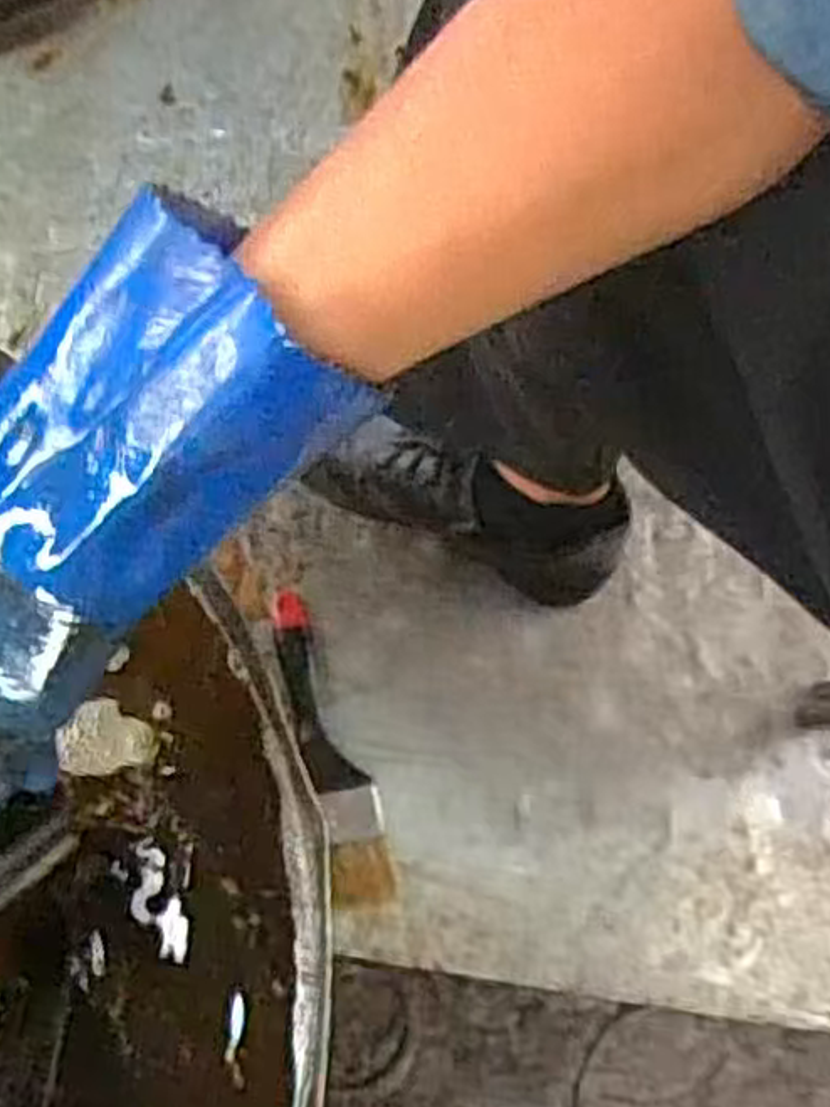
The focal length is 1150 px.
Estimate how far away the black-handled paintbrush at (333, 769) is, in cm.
74.5
